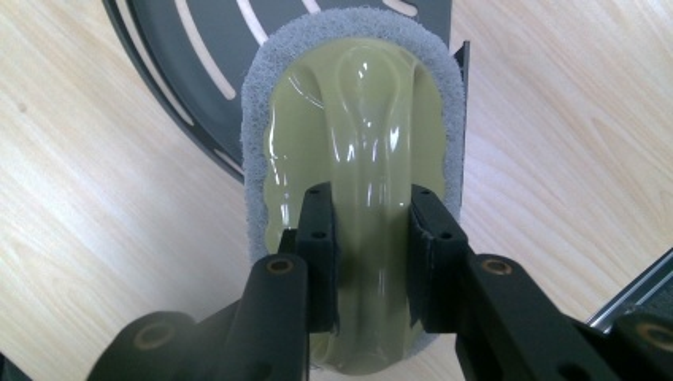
the point at 465,159 depth value (millimeters): 241
distance from camera to the point at 67,92 (millimeters): 240
depth to the point at 627,153 (millimeters): 239
depth to the point at 332,269 (millimeters): 78
